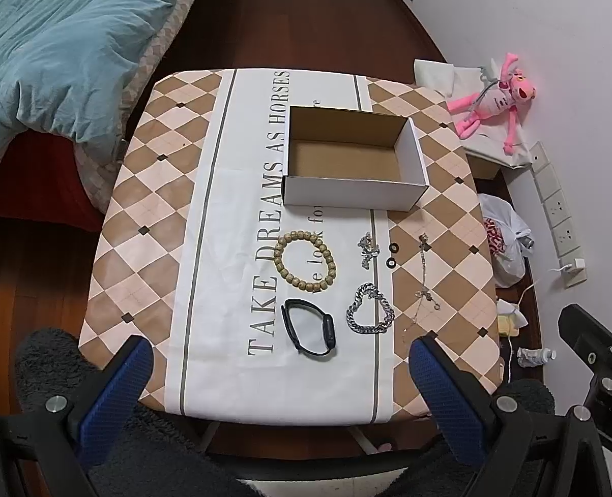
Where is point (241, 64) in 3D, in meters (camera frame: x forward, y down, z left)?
(1.167, -0.805, 0.266)

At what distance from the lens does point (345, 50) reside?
50.04 inches

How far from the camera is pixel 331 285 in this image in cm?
38.3

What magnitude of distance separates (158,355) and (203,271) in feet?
0.394

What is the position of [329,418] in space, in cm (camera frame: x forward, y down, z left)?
(32.6, 19.9, -3.1)

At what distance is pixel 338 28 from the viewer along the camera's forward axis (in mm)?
1349

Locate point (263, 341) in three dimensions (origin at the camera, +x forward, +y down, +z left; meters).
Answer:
(0.350, 0.108, 0.048)

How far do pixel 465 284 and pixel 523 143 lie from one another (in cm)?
75.2

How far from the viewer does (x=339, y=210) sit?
1.386 ft

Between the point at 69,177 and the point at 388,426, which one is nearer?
the point at 69,177

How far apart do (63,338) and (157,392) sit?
5.82 inches

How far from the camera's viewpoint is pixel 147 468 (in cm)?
23.5

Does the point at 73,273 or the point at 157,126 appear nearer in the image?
the point at 157,126

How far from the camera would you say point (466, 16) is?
927 millimetres

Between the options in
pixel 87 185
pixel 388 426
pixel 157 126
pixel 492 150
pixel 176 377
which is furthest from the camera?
pixel 492 150

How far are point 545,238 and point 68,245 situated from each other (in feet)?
4.981

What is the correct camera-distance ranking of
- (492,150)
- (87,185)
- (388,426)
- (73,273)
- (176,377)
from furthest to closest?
(492,150), (73,273), (388,426), (87,185), (176,377)

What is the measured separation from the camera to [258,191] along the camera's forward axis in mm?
421

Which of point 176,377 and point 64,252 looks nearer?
point 176,377

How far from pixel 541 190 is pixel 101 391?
108.8 cm

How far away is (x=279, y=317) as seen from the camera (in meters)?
0.362

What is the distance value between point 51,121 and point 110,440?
53.1cm

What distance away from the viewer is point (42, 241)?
784 millimetres
